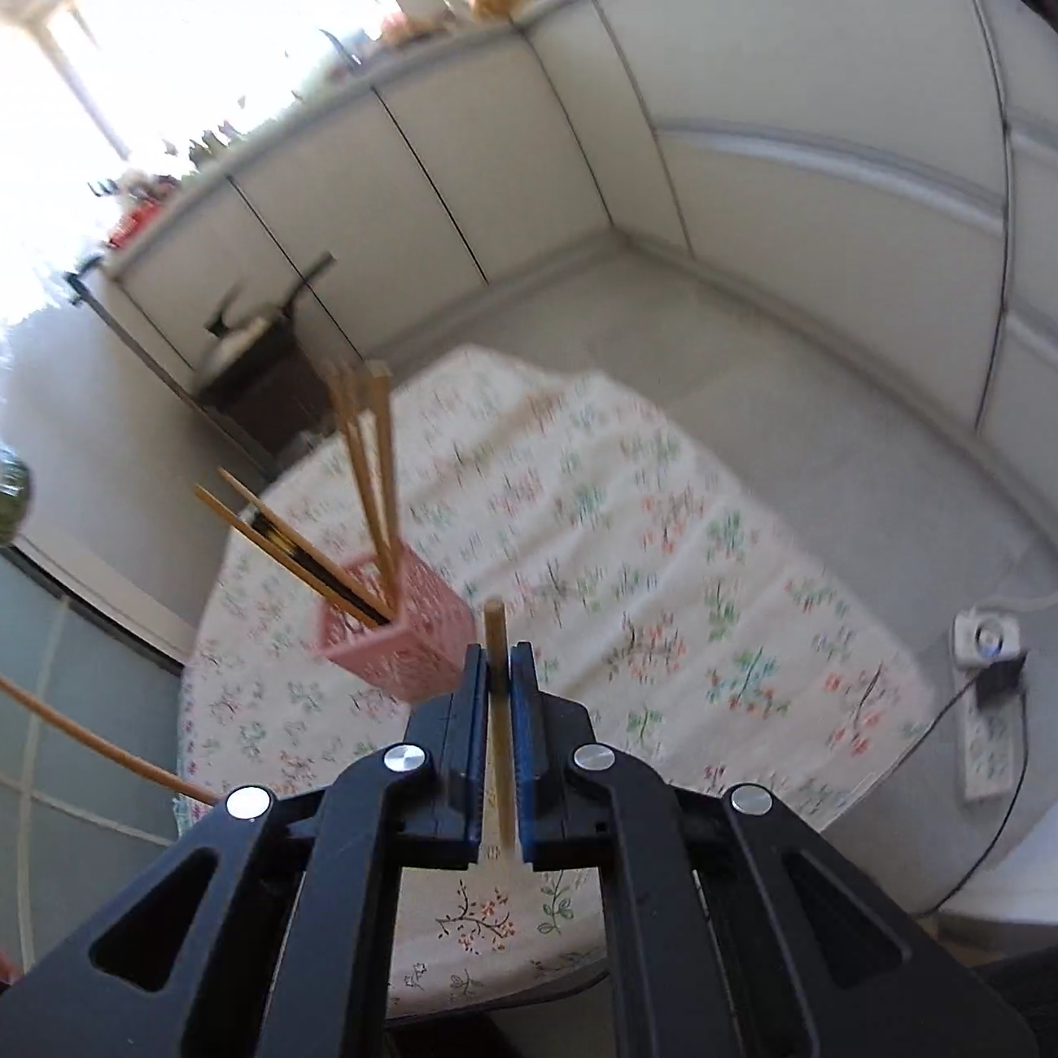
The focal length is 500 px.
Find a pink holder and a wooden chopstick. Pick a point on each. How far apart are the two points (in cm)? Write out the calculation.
Pink holder: pixel (410, 655), depth ~ 32.0 cm
Wooden chopstick: pixel (334, 570), depth ~ 33.9 cm
Offset in the image plane ~ 7.9 cm
Depth offset = 33.9 - 32.0 = 1.9 cm
Distance = sqrt(offset in the image plane**2 + depth offset**2) = sqrt(7.9**2 + 1.9**2) = 8.1 cm
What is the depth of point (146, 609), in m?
0.556
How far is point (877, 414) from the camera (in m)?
0.612
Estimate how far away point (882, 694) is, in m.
0.225
